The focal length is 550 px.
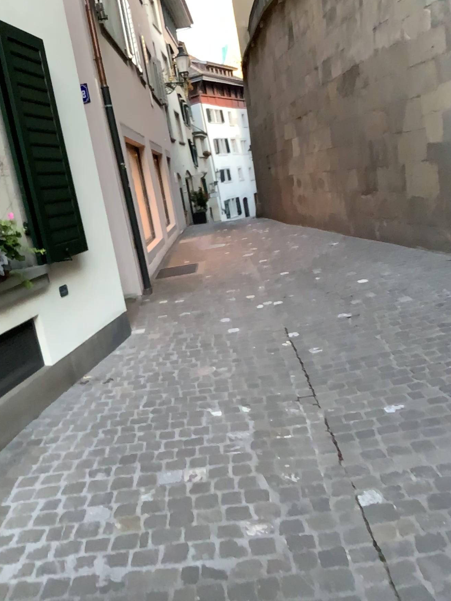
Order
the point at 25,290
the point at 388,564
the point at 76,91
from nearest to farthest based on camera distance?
the point at 388,564
the point at 25,290
the point at 76,91

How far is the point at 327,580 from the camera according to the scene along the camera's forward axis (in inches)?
72.0

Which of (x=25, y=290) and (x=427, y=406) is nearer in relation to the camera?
(x=427, y=406)

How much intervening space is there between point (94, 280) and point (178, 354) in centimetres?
93

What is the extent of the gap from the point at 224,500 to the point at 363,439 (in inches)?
30.4

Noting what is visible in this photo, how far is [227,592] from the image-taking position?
1.83 meters

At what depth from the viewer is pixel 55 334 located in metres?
3.76

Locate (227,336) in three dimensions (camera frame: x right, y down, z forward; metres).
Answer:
(0.02, 0.30, 4.56)

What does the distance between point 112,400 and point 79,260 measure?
1211 mm

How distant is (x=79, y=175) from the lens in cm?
433

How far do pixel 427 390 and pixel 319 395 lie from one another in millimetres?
596

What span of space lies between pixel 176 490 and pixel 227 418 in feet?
2.35

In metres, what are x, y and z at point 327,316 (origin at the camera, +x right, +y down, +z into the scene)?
(0.86, 0.13, 4.63)

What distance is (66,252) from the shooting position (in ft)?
12.9

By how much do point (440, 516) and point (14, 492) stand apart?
1.86 meters

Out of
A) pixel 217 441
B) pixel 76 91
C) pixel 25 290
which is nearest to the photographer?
pixel 217 441

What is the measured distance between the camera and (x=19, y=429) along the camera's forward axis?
126 inches

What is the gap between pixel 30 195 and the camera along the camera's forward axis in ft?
11.5

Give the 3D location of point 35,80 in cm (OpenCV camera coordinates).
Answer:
(-126, -145, 358)

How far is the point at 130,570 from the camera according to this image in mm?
1970

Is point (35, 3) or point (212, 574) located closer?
point (212, 574)

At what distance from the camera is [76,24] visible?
488 centimetres

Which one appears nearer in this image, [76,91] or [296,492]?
[296,492]
